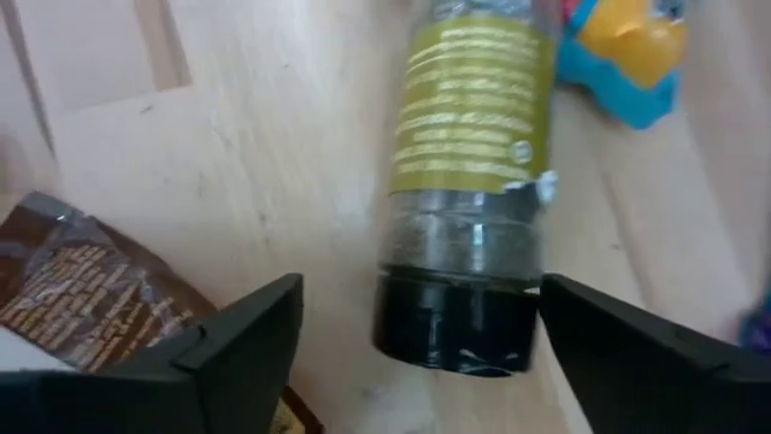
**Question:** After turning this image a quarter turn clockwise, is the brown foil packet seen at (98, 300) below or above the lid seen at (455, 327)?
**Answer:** Above

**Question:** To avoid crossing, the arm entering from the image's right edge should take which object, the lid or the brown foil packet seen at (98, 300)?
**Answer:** The lid

